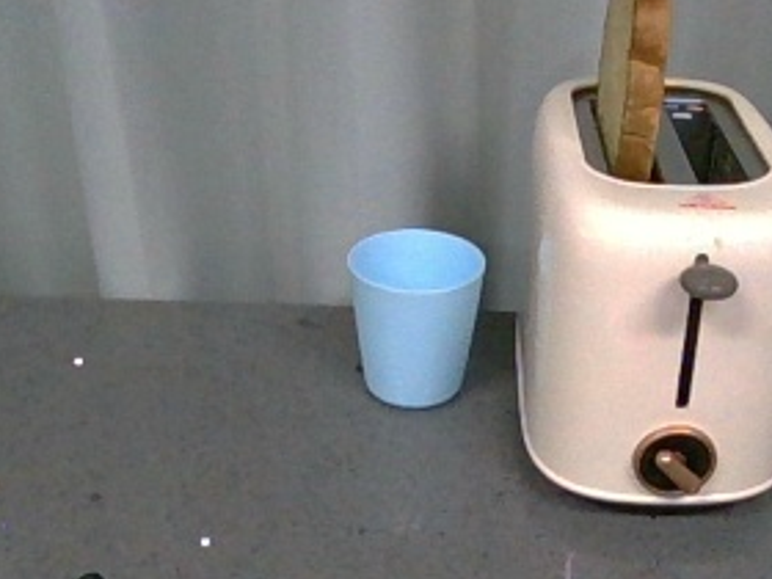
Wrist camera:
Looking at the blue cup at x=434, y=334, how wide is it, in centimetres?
Probably around 6.6 centimetres.
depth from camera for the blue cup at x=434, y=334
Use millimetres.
Around 605 millimetres.
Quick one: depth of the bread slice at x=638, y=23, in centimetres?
Looks like 51.2 centimetres.
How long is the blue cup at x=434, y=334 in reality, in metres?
It's 0.103 metres long.
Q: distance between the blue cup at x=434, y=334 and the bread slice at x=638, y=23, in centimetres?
Around 19.5 centimetres, point to point.
